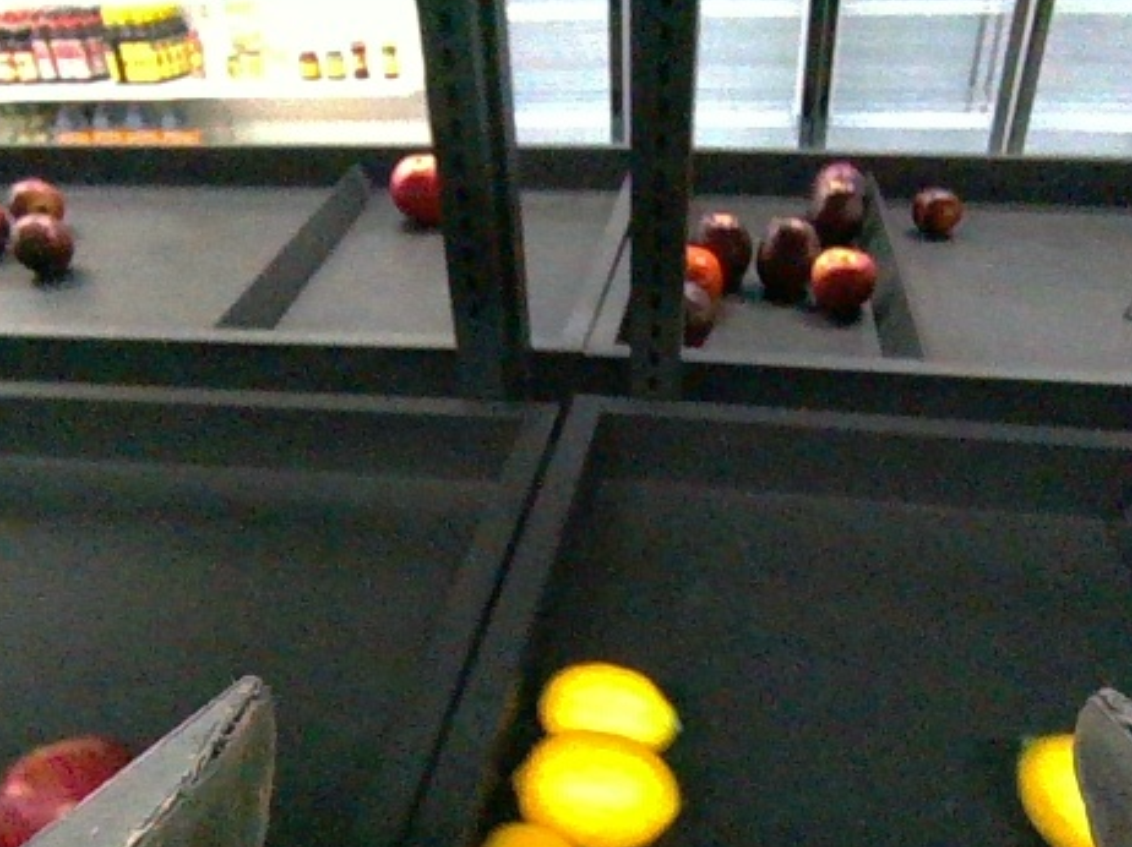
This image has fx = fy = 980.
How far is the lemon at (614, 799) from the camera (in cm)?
55.6
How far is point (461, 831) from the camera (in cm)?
49.2
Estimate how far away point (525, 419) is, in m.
0.846
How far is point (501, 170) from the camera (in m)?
0.788
